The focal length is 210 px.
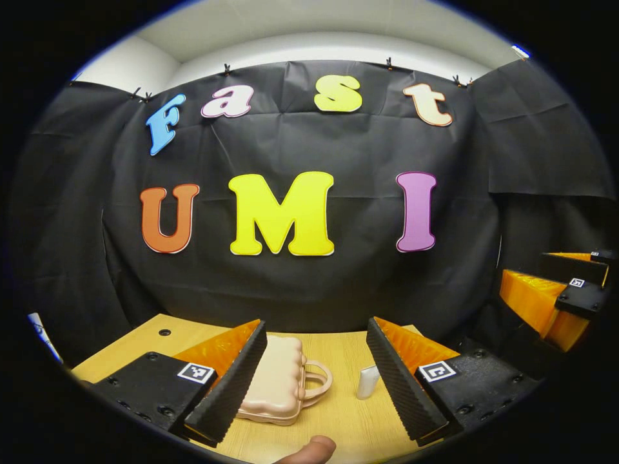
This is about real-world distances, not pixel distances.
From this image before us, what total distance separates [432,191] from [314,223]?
416 mm

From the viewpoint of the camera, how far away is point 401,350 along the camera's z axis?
0.270 feet

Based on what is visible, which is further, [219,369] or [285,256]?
[285,256]

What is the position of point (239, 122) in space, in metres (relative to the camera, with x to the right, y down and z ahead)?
(-0.251, -0.434, 0.593)

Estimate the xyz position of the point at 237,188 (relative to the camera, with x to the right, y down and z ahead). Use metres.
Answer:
(-0.225, -0.154, 0.597)

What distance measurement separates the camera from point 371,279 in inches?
24.03

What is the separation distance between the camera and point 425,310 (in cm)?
61.9

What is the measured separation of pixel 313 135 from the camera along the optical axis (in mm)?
590

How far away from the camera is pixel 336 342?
561mm

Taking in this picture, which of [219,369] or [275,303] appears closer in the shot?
[219,369]

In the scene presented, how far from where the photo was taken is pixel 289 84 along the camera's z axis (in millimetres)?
586

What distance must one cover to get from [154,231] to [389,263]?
0.844 meters

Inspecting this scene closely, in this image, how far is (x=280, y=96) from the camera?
1.935 feet

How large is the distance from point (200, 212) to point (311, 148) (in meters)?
0.424

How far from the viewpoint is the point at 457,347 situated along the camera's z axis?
55.2 centimetres

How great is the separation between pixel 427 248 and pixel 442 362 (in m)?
0.639

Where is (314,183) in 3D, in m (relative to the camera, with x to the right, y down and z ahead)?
(0.013, -0.164, 0.591)

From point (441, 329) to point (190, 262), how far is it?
39.36 inches

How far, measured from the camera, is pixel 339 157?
0.589 metres

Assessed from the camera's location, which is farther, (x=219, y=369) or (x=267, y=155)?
(x=267, y=155)

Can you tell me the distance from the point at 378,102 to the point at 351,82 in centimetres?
14.6
